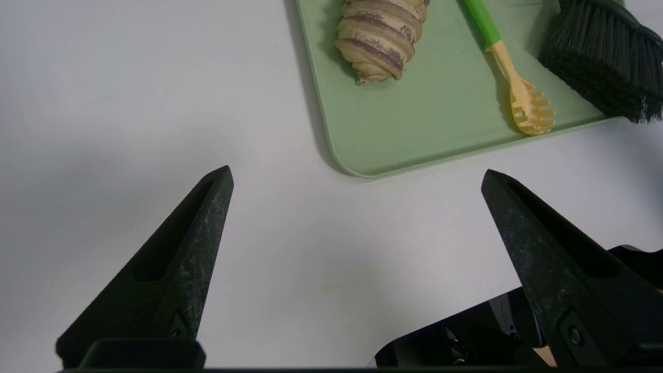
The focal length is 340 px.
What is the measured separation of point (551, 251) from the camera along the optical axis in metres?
0.086

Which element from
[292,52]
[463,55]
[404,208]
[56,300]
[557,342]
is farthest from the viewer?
[463,55]

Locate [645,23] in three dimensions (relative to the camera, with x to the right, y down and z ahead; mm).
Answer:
(381, -198, 409)

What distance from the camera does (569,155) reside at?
1.190 feet

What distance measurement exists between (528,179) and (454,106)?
113mm

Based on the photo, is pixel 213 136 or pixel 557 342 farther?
pixel 213 136

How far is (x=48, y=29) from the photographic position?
0.714ft

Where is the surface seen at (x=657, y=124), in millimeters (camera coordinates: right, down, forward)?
(398, -75, 409)

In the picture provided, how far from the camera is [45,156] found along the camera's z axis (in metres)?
0.214

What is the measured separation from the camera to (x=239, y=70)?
255mm

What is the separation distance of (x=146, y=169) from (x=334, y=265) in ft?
0.516

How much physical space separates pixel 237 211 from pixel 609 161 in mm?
412

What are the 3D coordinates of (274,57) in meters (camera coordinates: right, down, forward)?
(-0.045, -0.102, 0.264)

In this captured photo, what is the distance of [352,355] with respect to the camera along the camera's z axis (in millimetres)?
275

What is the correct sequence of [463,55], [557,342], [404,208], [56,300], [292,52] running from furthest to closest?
[463,55]
[404,208]
[292,52]
[56,300]
[557,342]

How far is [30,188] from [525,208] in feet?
0.897

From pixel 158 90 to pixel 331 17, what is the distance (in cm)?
14.8

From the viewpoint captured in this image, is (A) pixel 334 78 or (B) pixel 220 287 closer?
(B) pixel 220 287

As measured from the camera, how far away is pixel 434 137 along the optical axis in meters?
0.305

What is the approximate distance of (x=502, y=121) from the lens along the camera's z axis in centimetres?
33.1

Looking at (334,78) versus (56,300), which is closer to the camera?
(56,300)

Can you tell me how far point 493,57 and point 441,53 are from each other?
61 mm

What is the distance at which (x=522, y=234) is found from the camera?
3.89 inches
